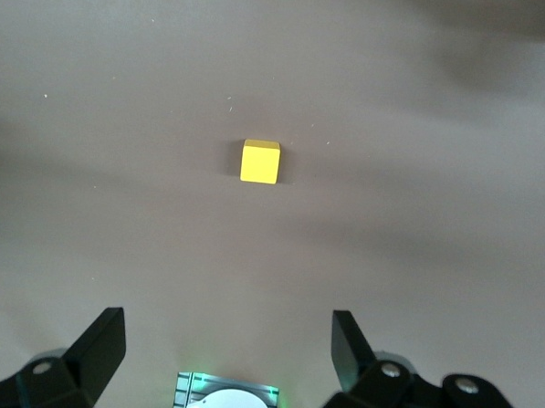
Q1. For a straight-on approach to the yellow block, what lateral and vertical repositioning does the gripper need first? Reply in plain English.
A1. Relative to where the gripper currently aims, the yellow block lies 2.0 cm right and 5.5 cm up.

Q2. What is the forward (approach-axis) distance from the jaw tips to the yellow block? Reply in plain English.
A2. To be level with the yellow block, the gripper must still advance 32.3 cm.

